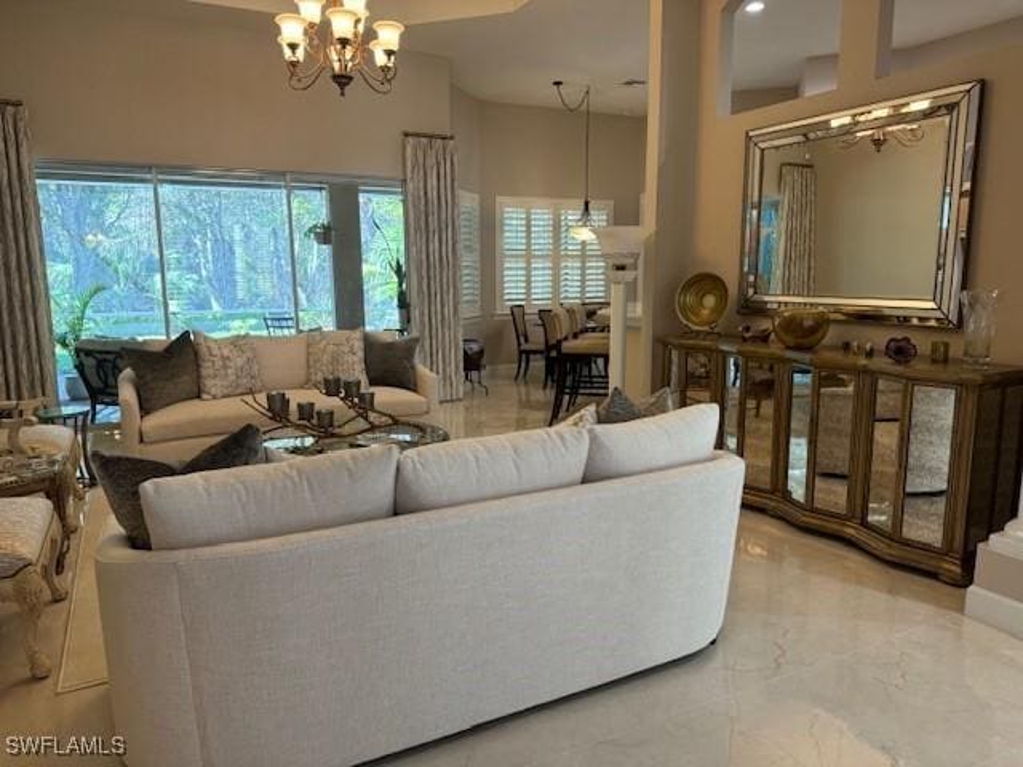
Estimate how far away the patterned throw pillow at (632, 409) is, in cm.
269.1
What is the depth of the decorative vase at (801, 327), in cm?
389.3
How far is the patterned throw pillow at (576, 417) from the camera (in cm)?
258.0
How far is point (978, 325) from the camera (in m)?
3.174
